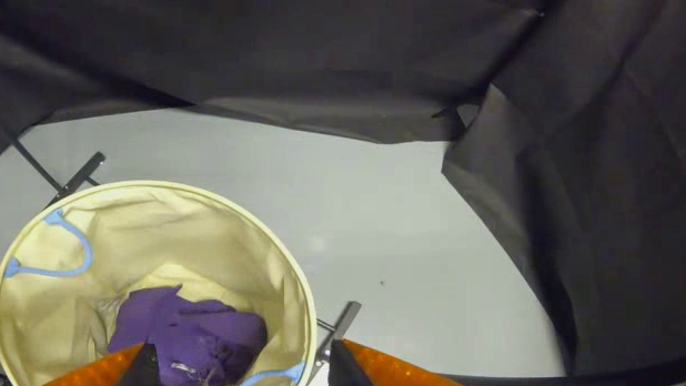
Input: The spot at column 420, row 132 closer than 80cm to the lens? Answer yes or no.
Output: No
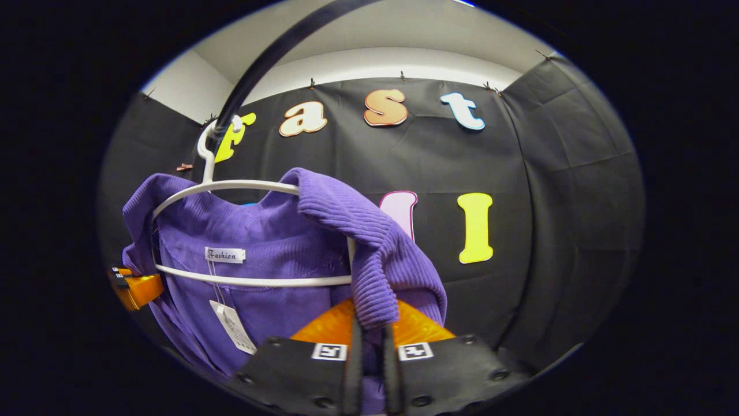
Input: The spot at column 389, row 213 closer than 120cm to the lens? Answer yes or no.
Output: Yes
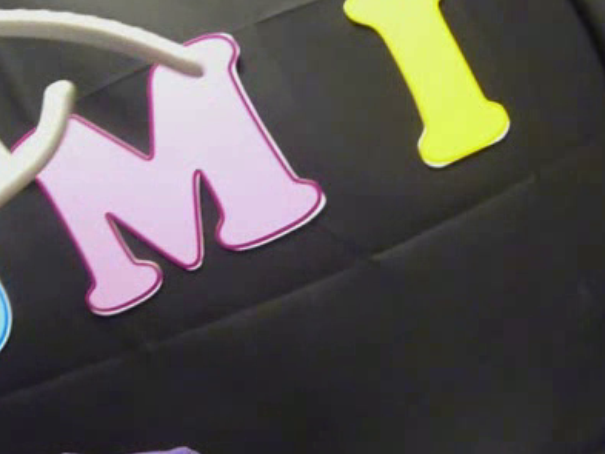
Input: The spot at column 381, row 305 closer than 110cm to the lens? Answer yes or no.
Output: Yes
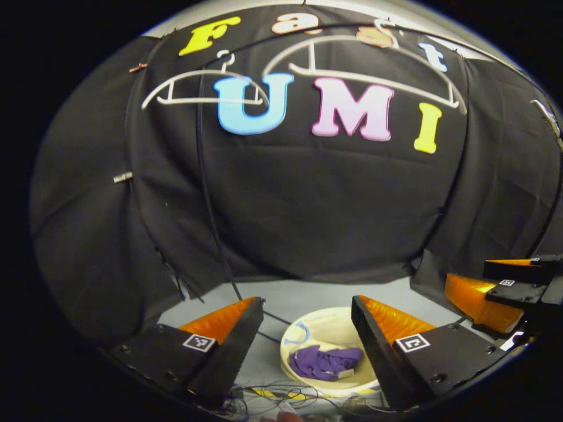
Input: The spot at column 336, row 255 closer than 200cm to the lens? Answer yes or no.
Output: Yes
